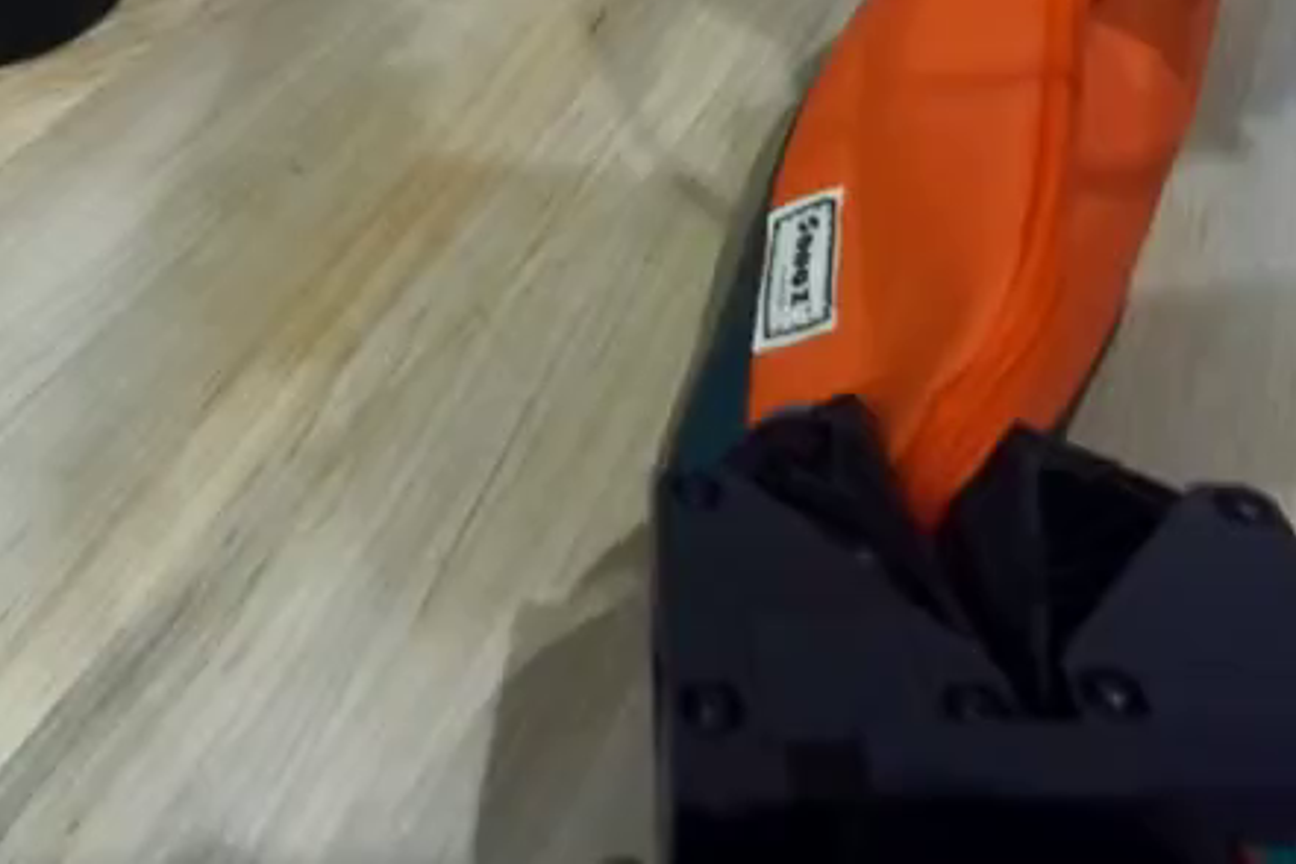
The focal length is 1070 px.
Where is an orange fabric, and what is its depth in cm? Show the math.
Position in the image: (1006, 89)
Opposite edges: (828, 69), (1141, 236)
Size in the image = √((1141 − 828)² + (236 − 69)²) = 355 px
Actual size ≈ 7.8 cm
Distance from the camera = focal length × actual size / size in the image = 1070 × 7.8 / 355 = 23.5 cm
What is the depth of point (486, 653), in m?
0.220
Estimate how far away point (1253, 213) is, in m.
0.345
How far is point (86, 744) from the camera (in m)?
0.194
